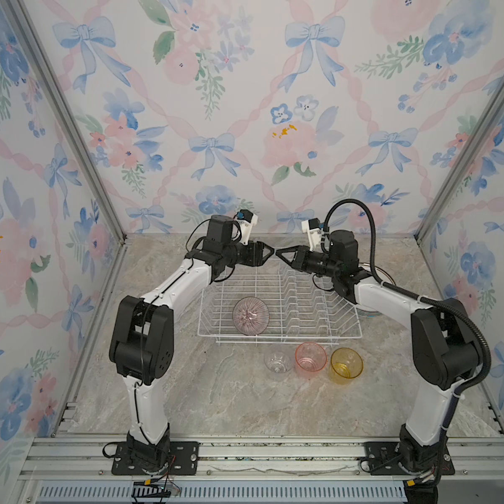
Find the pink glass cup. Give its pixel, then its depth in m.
(310, 360), 0.906 m
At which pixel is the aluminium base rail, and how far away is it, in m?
(230, 471), 0.742 m
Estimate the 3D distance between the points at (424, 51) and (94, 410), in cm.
125.3
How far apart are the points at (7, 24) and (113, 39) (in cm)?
21.8
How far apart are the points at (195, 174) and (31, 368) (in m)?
0.723
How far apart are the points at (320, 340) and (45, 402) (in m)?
0.775
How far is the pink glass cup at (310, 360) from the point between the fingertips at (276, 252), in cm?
32.8
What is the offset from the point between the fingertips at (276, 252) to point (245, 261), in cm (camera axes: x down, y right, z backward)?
2.8, -9.0, 4.9
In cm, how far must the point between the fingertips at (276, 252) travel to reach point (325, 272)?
15.6
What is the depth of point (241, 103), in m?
0.890
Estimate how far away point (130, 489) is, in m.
0.721
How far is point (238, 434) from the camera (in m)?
0.800
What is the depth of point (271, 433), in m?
0.799
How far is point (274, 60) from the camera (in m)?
0.810
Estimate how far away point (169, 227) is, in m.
1.236
